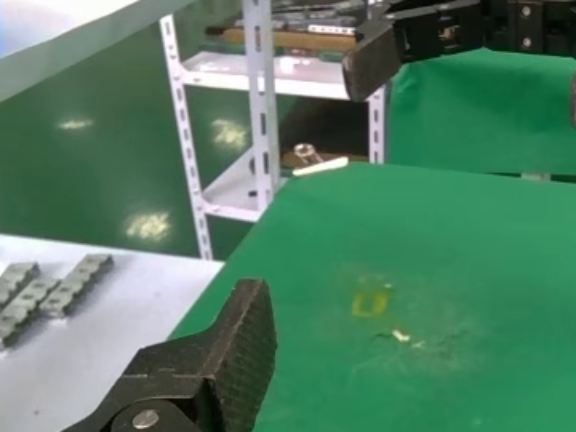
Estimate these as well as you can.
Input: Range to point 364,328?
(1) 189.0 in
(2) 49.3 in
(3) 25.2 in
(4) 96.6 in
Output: (3) 25.2 in
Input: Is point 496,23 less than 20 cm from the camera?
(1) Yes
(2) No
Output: (2) No
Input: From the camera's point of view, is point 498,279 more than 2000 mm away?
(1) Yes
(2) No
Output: (2) No
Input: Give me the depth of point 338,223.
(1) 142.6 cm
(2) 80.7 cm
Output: (2) 80.7 cm
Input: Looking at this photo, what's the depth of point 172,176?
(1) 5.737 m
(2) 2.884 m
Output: (2) 2.884 m
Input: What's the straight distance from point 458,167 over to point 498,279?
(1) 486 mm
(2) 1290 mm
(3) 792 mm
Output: (3) 792 mm
